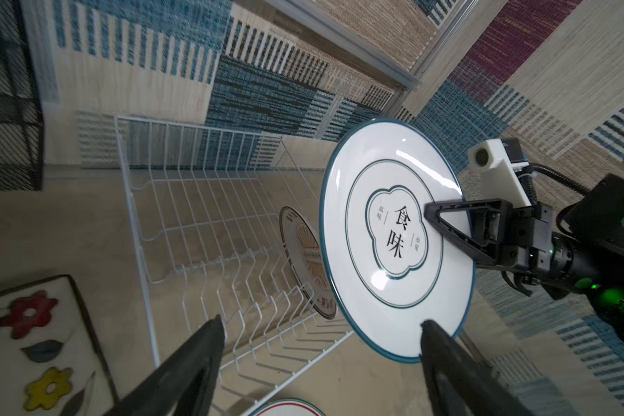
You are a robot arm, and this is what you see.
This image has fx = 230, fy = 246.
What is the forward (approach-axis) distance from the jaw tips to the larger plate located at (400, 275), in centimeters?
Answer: That'd be 9.9 centimeters.
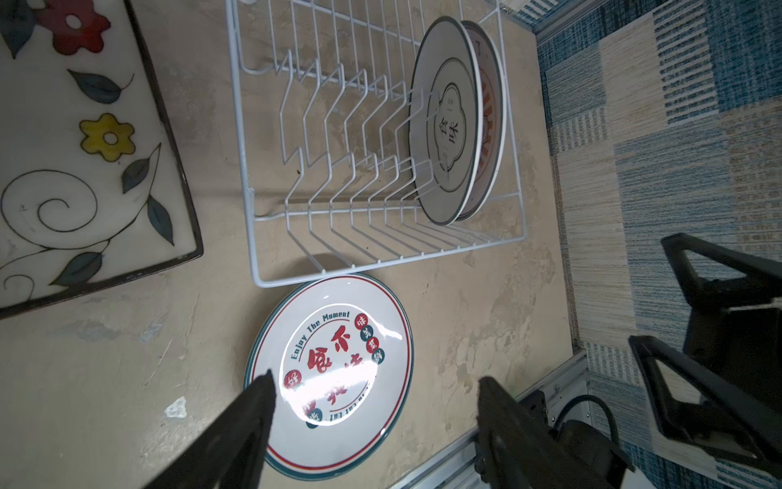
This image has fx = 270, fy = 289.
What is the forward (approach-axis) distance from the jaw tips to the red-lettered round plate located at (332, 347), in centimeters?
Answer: That'd be 16.3 centimeters.
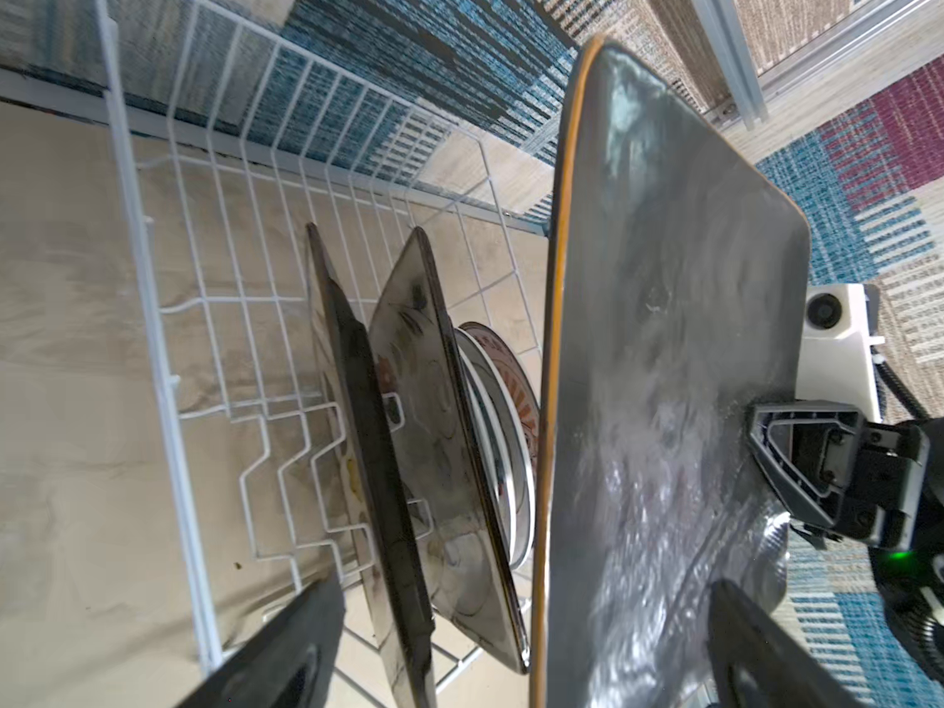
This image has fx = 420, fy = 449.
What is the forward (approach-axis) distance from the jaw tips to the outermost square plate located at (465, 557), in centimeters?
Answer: That'd be 11.7 centimeters.
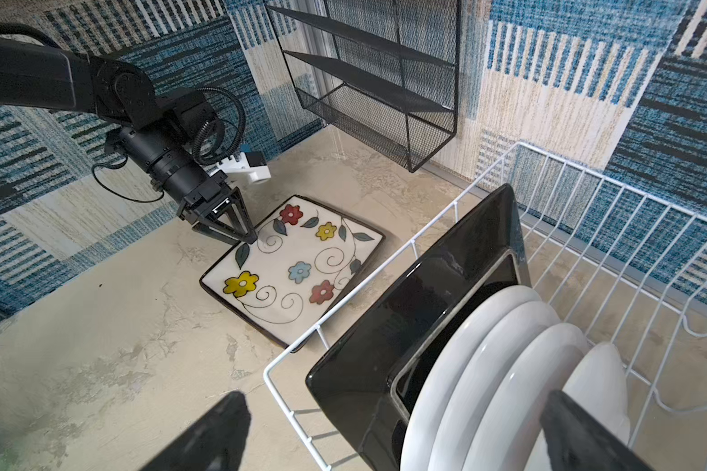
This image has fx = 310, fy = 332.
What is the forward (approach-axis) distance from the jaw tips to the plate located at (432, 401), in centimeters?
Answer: That'd be 7.3 centimeters.
